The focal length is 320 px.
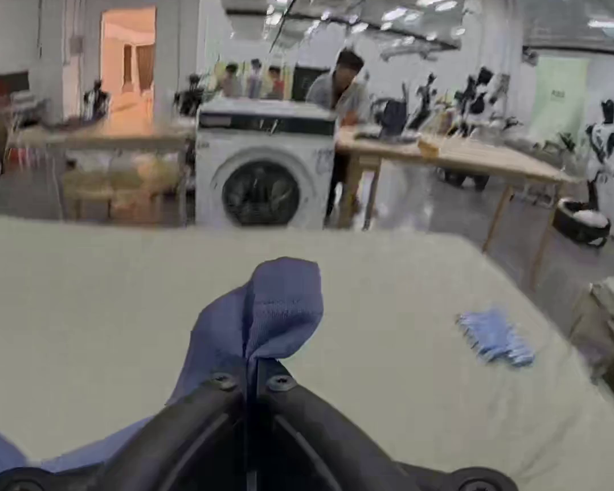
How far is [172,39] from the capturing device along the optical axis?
4.72 meters

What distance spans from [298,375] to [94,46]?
670.7cm

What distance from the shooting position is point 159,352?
1.551ft

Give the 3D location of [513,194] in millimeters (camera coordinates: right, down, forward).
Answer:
(2889, -633, 3932)

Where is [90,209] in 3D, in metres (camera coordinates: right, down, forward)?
(-1.577, -0.245, 2.004)

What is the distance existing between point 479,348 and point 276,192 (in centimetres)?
106.8

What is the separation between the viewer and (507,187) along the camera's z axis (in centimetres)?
230.5

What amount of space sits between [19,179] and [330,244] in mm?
3571

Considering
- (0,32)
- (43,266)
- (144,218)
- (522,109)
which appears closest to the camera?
(43,266)

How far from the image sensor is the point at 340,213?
5.054ft

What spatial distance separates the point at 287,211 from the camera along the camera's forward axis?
1.47 metres

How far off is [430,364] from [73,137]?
1.57 metres

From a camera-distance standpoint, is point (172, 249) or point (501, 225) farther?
point (501, 225)

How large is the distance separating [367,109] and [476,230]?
1513mm

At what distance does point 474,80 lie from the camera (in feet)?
14.25

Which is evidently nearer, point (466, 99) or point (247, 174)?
point (247, 174)

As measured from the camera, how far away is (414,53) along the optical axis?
6.36 metres

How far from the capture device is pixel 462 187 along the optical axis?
387.5cm

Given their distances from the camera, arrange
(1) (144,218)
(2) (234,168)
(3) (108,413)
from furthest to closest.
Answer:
1. (1) (144,218)
2. (2) (234,168)
3. (3) (108,413)

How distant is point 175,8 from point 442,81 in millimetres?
5612

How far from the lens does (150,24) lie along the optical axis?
4503mm

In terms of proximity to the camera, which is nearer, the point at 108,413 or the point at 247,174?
the point at 108,413

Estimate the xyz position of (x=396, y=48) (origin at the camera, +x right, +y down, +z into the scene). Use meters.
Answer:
(2.229, -4.415, 6.399)
